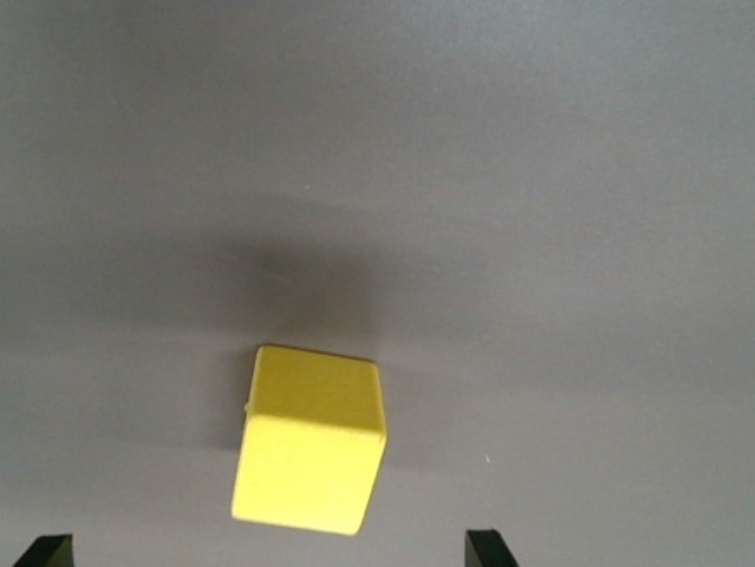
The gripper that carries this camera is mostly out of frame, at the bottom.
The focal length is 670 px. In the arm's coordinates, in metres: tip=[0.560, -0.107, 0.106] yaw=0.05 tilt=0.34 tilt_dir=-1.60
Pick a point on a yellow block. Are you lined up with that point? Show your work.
Yellow block: pixel (315, 420)
Spot straight below the gripper: (291, 325)
Offset right in the image: about 0.010 m
Offset up in the image: about -0.015 m
Image right, in the arm's axes = (cos(yaw), sin(yaw)) = (cos(0.05), sin(0.05)) = (0.999, 0.050)
Image up, in the arm's axes = (-sin(yaw), cos(yaw)) = (-0.050, 0.999)
Move = offset right * image right + offset up * image up = 0.010 * (0.999, 0.050) + (-0.015) * (-0.050, 0.999) = (0.011, -0.014) m
Goal = tip + move = (0.560, -0.107) + (0.011, -0.014) = (0.571, -0.121) m
Distance to move = sqrt(0.011^2 + (-0.014)^2) = 0.018 m
Lined up (within 0.02 m)? 0.018 < 0.02, so yes
